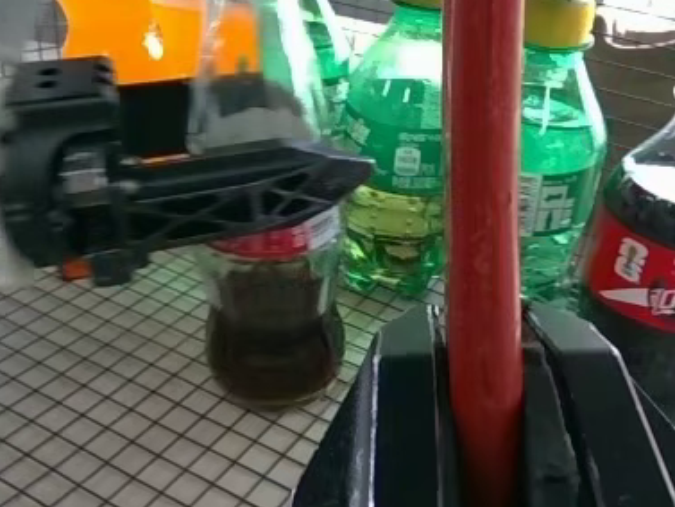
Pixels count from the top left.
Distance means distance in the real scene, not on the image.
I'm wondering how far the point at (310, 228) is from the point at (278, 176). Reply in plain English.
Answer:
distance from the point at (278, 176) to the point at (310, 228) is roughly 0.04 meters
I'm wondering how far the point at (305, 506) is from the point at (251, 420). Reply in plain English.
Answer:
distance from the point at (251, 420) to the point at (305, 506) is roughly 0.22 meters
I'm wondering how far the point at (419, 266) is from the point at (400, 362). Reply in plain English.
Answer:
distance from the point at (400, 362) to the point at (419, 266) is roughly 0.27 meters
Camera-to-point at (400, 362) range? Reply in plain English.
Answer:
The distance between the lens and the point at (400, 362) is 0.07 meters.
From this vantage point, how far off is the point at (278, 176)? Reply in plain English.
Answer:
The camera sees the point at (278, 176) at a depth of 0.22 meters.
